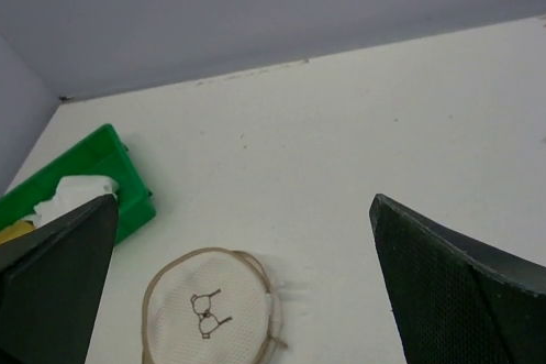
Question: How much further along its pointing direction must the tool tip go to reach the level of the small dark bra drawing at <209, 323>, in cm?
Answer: Approx. 7.2 cm.

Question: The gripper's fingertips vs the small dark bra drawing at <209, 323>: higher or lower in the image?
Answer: In the image, the gripper's fingertips appear higher than the small dark bra drawing at <209, 323>.

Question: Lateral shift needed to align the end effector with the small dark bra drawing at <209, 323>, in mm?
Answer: I'd say 39 mm to the left.

